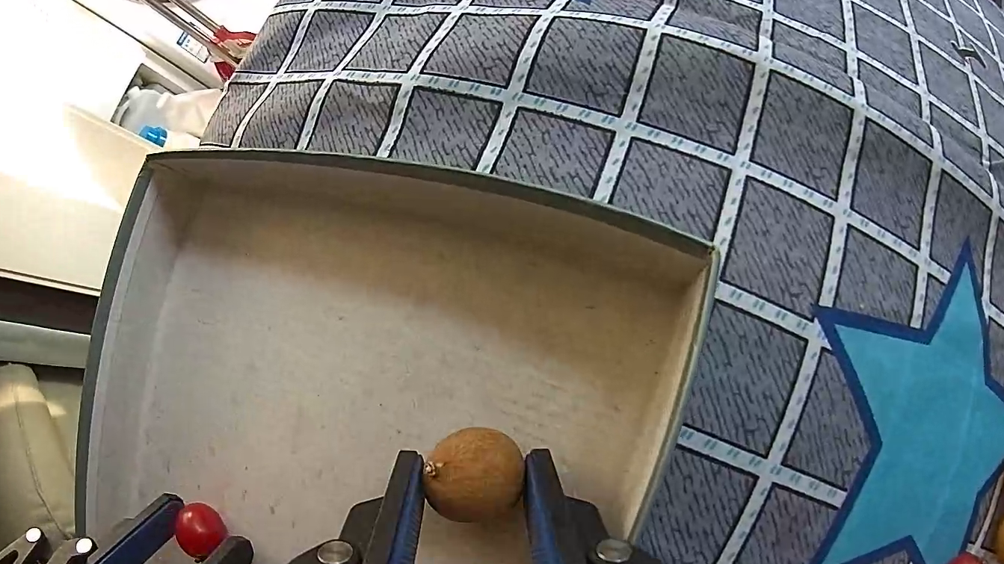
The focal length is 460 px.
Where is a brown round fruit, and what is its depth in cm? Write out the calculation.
Pixel: (475, 468)
Edges: (424, 474), (522, 474)
Size in the image = 522 - 424 = 98 px
Physical size ≈ 2.5 cm
Depth = focal length · physical size / size in the image = 460 · 2.5 / 98 = 11.7 cm
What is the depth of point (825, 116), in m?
0.106
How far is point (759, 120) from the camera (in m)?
0.116
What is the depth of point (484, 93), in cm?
14.3
